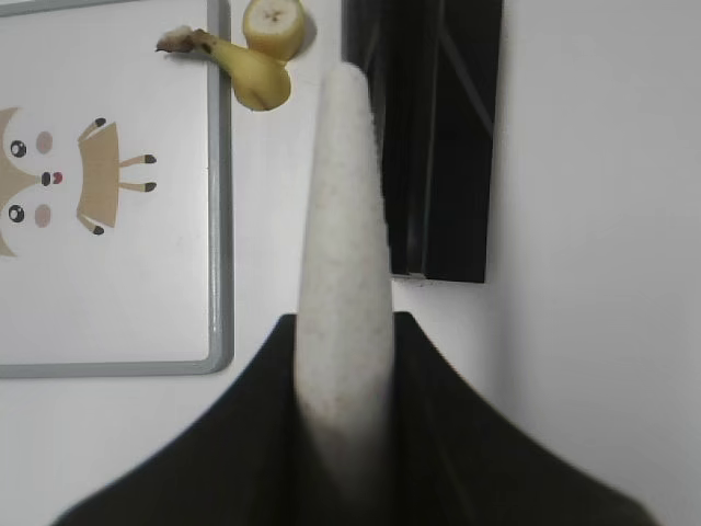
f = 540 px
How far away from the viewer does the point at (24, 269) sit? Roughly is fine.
32 centimeters

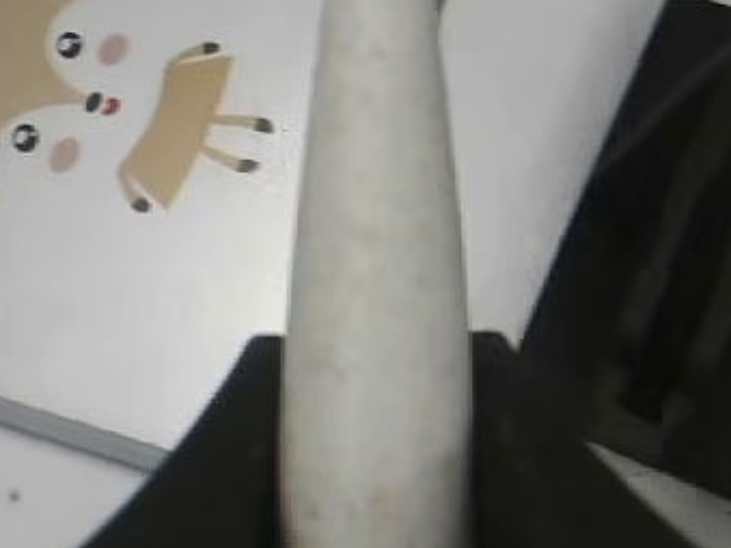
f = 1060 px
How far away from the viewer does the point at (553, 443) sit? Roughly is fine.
9 centimeters

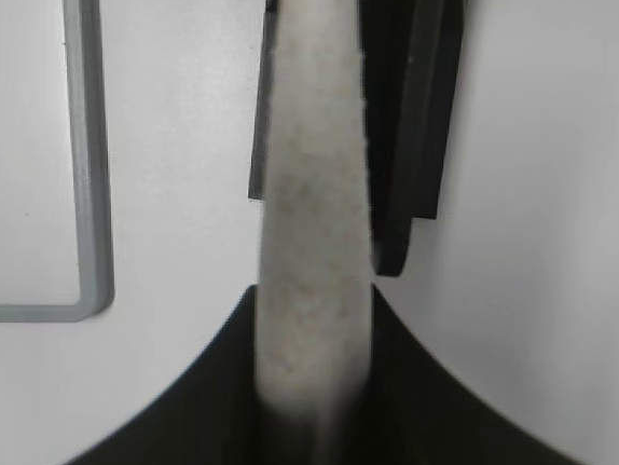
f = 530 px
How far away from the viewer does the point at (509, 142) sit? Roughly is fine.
22 centimeters

